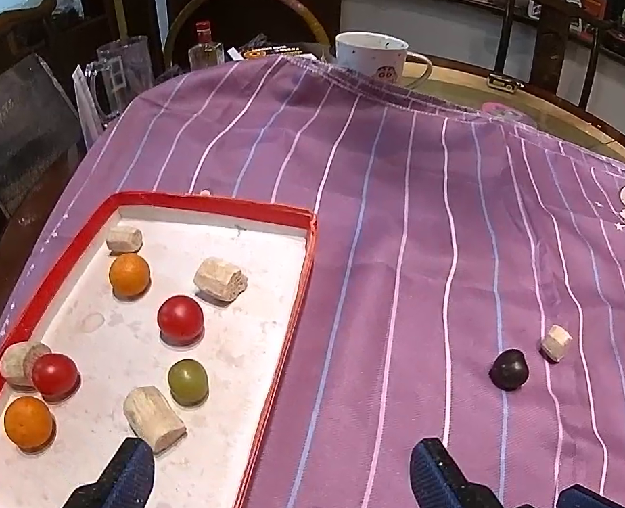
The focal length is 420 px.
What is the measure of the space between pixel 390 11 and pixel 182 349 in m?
1.634

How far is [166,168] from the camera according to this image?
420 mm

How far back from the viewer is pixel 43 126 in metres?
0.655

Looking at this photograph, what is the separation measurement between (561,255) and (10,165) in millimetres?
842

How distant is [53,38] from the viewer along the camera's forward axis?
0.701 metres

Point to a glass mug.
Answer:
(112, 80)

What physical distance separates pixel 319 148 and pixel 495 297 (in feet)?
0.804

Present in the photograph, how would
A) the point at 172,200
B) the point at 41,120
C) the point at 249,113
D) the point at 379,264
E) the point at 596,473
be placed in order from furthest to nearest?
the point at 41,120 → the point at 249,113 → the point at 172,200 → the point at 379,264 → the point at 596,473

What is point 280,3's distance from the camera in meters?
1.531

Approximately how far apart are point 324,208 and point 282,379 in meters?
0.182

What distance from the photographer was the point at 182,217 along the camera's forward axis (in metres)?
0.372

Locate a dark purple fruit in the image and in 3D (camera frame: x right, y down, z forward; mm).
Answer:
(508, 368), at (137, 73, 257)

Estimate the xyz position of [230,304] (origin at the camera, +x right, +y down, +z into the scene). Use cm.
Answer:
(-6.2, 3.7, 30.8)

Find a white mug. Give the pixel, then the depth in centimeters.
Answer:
[377, 57], 51.3 centimeters

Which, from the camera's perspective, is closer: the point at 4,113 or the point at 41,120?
the point at 4,113

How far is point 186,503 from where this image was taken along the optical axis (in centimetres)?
19.8

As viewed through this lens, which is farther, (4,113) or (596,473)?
(4,113)

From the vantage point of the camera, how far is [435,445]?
103mm

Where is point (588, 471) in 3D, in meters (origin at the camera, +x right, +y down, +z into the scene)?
(0.195, 0.136, 0.211)

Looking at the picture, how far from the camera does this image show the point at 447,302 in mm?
318

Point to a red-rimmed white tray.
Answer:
(292,308)
